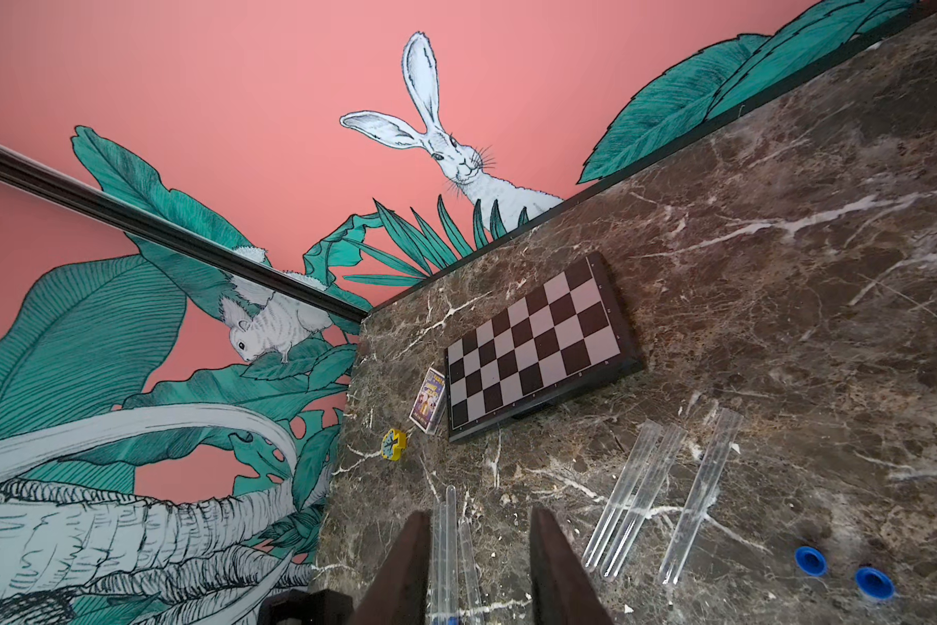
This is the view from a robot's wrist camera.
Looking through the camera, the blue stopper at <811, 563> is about 24 centimetres away.
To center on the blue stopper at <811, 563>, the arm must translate right.
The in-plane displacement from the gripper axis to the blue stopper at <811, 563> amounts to 23 centimetres to the right and 16 centimetres down.
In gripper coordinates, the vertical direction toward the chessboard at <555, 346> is down.
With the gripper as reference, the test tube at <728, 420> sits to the right.
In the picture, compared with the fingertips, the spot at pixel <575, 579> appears lower.
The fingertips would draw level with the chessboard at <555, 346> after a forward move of 31 centimetres.
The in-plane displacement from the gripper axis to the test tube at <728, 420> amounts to 22 centimetres to the right and 12 centimetres down.
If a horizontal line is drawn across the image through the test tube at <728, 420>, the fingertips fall below it.
